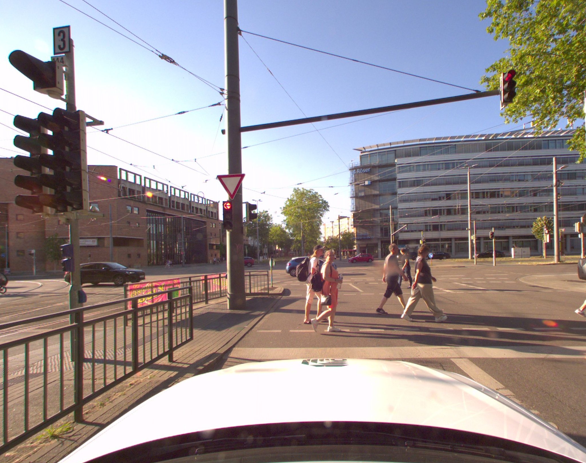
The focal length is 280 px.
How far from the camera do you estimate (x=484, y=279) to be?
14.3 m

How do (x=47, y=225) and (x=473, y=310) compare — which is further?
(x=47, y=225)

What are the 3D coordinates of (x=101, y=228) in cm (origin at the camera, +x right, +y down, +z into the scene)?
(-3649, -39, 5767)

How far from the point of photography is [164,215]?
7331 cm

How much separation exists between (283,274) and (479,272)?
1414cm

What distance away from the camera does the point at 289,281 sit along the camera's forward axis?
57.0 feet

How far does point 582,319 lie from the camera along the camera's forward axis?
5.41 m

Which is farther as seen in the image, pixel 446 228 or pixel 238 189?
pixel 446 228

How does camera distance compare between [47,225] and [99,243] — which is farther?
[99,243]

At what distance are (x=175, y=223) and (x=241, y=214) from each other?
68.2 metres

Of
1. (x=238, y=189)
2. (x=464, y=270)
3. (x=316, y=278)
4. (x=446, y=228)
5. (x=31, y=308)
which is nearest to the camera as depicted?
(x=316, y=278)

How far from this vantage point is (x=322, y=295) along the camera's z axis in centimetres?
523

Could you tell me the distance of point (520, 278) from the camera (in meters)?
14.4

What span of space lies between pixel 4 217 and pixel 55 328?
83276 millimetres

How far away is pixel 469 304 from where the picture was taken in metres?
7.49

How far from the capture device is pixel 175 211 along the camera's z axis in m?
75.5

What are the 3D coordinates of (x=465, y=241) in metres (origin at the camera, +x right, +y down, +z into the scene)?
(37.23, 2.12, 55.98)

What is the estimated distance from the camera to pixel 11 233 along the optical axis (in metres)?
57.1

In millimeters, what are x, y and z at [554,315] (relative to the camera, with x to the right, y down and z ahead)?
(6346, 1988, 5934)

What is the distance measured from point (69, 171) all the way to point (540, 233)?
52.0 metres

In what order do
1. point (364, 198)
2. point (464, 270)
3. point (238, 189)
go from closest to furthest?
point (238, 189) → point (464, 270) → point (364, 198)

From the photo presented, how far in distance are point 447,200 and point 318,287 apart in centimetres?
6112

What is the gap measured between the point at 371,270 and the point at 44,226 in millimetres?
65289
